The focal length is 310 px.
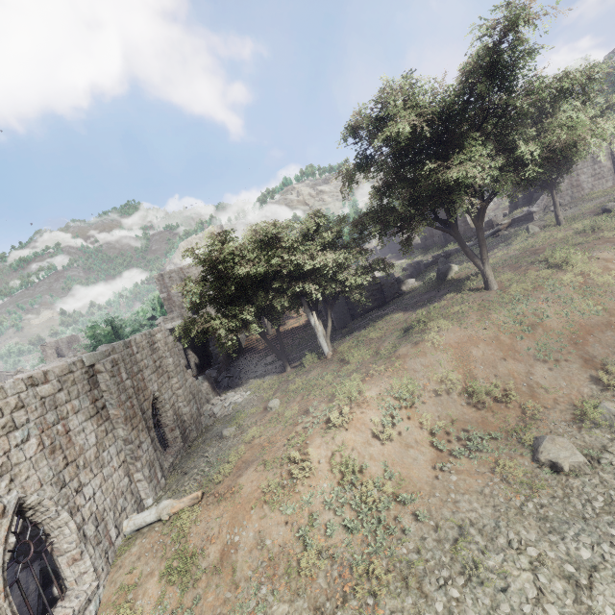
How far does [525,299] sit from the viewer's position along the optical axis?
14406mm

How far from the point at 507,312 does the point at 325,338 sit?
9571mm

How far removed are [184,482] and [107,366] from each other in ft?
17.4

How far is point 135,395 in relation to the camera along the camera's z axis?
13.2m

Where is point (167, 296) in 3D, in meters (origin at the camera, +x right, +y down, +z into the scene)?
(-14.37, -1.14, 31.59)

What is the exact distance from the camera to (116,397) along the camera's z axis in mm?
11430

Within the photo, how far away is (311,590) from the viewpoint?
7.38 meters

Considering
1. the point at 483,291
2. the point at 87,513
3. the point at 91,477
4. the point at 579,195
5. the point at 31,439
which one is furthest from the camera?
the point at 579,195

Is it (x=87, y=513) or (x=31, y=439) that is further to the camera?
(x=87, y=513)

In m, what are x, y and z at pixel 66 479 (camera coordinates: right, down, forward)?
(-6.77, 4.85, 8.65)

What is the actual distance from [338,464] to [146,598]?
6100 millimetres

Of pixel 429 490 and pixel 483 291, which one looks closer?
pixel 429 490

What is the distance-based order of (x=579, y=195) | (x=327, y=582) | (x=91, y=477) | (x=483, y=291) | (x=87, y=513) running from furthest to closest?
(x=579, y=195)
(x=483, y=291)
(x=91, y=477)
(x=87, y=513)
(x=327, y=582)

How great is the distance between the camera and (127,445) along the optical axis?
11422 millimetres

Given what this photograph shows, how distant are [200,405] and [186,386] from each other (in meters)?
2.51

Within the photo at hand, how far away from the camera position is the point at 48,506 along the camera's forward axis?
7.90 m

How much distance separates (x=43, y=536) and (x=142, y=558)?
8.72 feet

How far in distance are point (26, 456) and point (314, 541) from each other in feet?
25.3

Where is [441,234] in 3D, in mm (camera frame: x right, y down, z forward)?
(18255, -9880, 41875)

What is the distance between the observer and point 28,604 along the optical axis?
698cm

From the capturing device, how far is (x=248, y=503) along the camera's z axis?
30.7 feet

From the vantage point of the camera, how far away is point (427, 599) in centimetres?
680

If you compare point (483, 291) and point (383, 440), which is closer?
point (383, 440)
